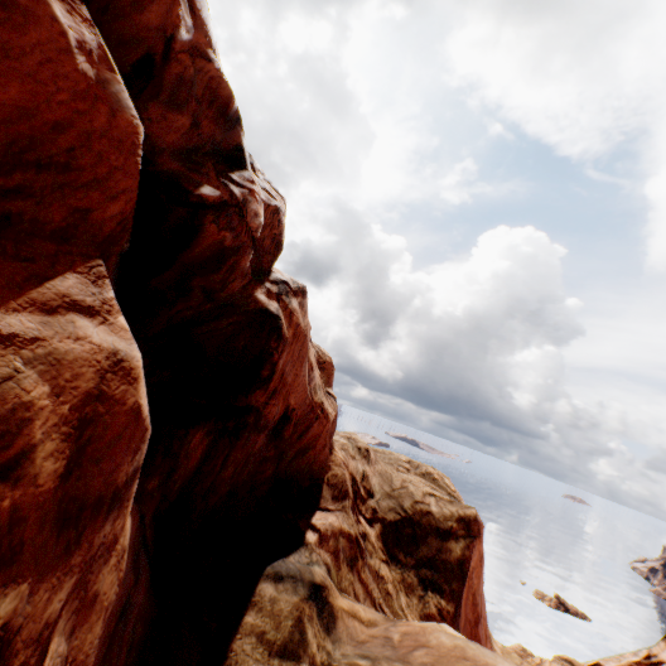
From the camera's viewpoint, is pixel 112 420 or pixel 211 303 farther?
pixel 211 303

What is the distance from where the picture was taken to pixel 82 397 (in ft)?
11.8

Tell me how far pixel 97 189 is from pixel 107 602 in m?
4.49

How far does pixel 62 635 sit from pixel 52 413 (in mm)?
2020

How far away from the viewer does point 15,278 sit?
348 centimetres

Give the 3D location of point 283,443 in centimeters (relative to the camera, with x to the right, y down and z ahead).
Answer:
(-147, 312, 1160)

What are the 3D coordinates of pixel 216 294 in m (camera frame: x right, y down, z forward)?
(-2.46, -0.82, 8.26)

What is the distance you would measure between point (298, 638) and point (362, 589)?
4.26 m

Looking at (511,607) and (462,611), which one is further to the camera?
(511,607)

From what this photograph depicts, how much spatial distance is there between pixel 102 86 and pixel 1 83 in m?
1.06

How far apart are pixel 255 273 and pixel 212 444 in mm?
4070

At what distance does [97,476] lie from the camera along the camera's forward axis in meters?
3.74

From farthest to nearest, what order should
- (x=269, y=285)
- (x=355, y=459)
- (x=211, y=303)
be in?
(x=355, y=459) > (x=269, y=285) > (x=211, y=303)

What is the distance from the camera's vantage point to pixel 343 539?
37.5 feet

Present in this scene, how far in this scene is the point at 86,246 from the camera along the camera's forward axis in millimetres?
4474

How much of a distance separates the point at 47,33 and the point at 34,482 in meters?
3.81

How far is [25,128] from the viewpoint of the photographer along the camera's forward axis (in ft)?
11.3

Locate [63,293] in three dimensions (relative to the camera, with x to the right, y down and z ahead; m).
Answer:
(-2.70, -0.40, 3.86)

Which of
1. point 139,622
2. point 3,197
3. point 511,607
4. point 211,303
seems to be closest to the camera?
point 3,197

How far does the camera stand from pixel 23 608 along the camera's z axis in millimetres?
2914

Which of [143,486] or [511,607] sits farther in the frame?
[511,607]

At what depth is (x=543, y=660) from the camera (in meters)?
27.1

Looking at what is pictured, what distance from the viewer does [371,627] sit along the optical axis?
28.8 ft
